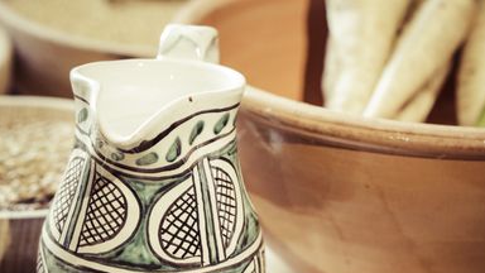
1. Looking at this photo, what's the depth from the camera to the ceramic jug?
552 millimetres.
